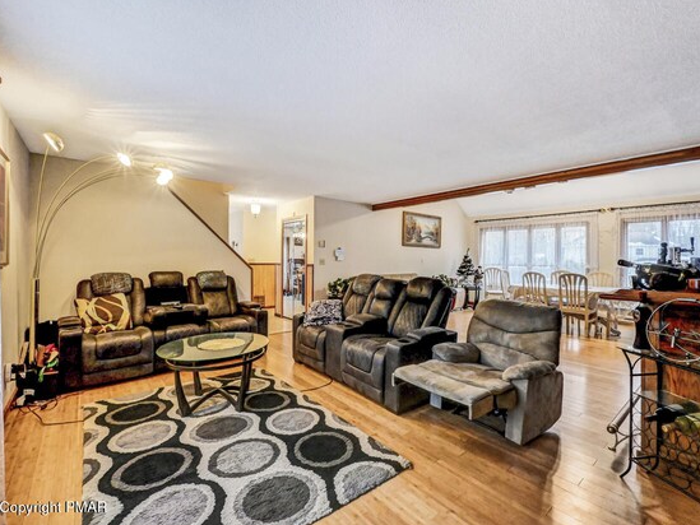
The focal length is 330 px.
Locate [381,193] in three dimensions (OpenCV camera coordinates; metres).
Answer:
(0.56, -1.21, 5.69)

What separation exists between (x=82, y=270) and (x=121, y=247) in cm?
50

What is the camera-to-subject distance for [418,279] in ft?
11.8

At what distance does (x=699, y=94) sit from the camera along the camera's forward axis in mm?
2119

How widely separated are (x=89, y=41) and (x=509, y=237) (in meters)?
8.50

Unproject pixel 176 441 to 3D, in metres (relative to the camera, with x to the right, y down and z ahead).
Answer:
(-1.23, 1.27, 2.38)

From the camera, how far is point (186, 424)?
260 cm

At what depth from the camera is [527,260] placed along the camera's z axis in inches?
310

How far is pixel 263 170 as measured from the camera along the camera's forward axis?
4345 millimetres

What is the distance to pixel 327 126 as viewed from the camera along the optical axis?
9.33 ft

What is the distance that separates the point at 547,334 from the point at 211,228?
4.63 meters

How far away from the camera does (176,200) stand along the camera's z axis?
4823 millimetres

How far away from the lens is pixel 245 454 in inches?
87.4

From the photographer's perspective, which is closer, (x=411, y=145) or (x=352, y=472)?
(x=352, y=472)

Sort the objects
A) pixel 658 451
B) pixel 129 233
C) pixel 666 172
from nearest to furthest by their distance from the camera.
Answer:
pixel 658 451, pixel 129 233, pixel 666 172

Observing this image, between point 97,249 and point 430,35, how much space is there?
14.9ft

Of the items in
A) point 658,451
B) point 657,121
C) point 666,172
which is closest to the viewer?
point 658,451

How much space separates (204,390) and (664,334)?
3.61 metres

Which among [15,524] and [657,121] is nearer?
[15,524]

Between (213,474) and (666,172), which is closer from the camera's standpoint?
(213,474)

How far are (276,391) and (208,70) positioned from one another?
8.83 ft

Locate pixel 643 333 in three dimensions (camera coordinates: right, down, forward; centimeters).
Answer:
(180, 43, 198)

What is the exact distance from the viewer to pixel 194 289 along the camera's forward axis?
4579 millimetres
